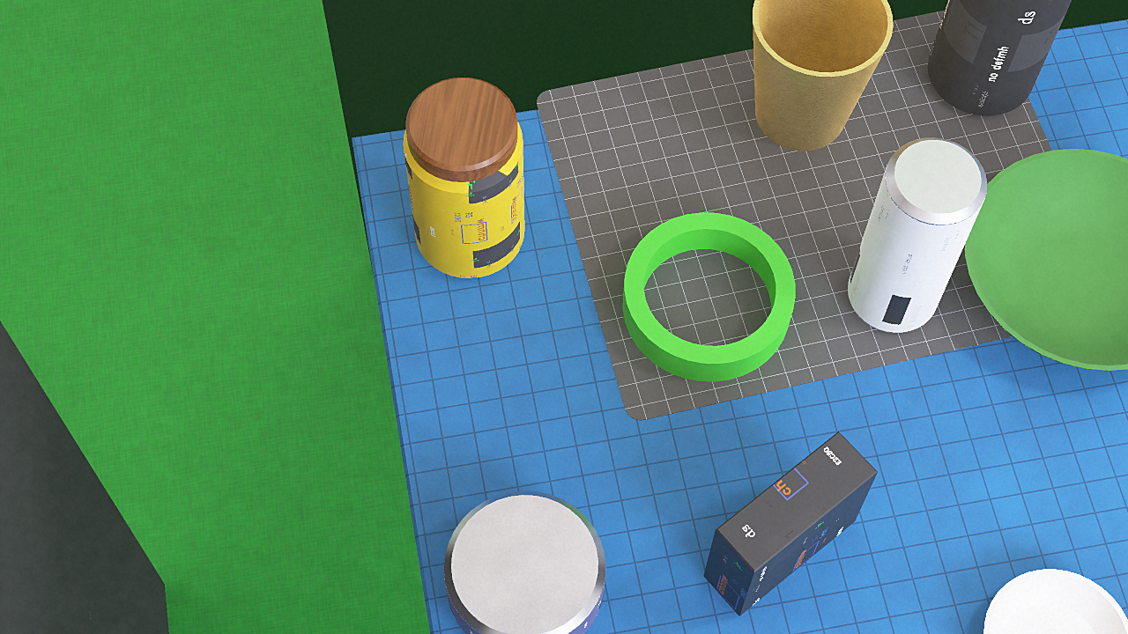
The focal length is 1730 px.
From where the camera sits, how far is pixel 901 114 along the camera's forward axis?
1.075m

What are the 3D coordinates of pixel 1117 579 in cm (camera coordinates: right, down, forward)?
(30.1, 14.3, 94.0)

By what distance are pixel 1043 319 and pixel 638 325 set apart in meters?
0.239

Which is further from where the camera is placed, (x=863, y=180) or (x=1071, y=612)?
(x=863, y=180)

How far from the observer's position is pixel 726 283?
1020 mm

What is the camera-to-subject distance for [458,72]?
1.569 meters

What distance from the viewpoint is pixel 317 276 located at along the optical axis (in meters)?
1.883

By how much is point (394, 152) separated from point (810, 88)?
257 mm

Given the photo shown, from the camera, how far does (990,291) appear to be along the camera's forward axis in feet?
3.279

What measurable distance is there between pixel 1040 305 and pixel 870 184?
125 mm

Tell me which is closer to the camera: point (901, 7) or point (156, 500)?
point (901, 7)

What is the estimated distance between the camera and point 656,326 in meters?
0.979

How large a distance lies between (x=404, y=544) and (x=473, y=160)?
35.28 inches

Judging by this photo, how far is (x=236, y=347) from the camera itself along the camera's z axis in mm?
1843

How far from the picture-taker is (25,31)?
202.6 centimetres

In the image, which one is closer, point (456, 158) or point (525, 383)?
point (456, 158)

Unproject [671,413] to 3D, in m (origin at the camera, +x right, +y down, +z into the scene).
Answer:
(0.061, 0.055, 0.981)
